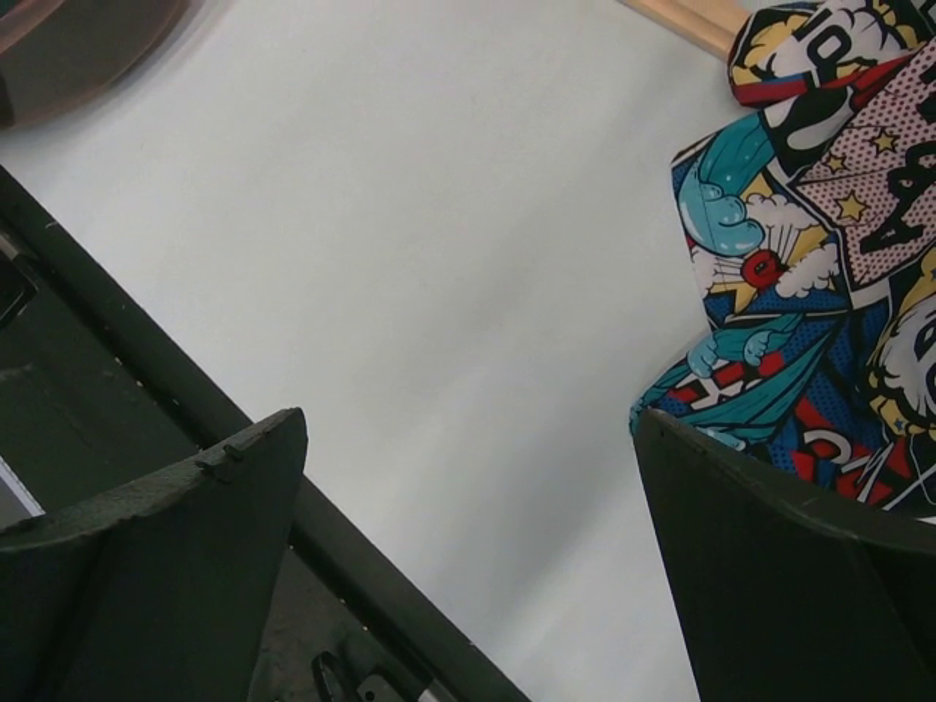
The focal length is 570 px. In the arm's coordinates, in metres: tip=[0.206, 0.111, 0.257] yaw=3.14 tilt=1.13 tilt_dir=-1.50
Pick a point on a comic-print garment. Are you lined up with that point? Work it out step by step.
Comic-print garment: pixel (808, 201)
Spot straight below the gripper: (529, 462)
Offset right in the image ≈ 0.193 m
Offset up in the image ≈ 0.168 m
Image right, in the arm's axes = (cos(yaw), sin(yaw)) = (cos(3.14), sin(3.14)) = (-1.000, 0.002)
Image up, in the arm's axes = (-sin(yaw), cos(yaw)) = (-0.002, -1.000)
Move = offset right · image right + offset up · image up = 0.193 · (-1.000, 0.002) + 0.168 · (-0.002, -1.000) = (-0.193, -0.168) m
Goal = tip + move = (0.206, 0.111) + (-0.193, -0.168) = (0.013, -0.057) m
Length of the move = √((-0.193)² + (-0.168)²) = 0.256 m
Lined up (within 0.02 m)? 0.256 ≥ 0.02, so no
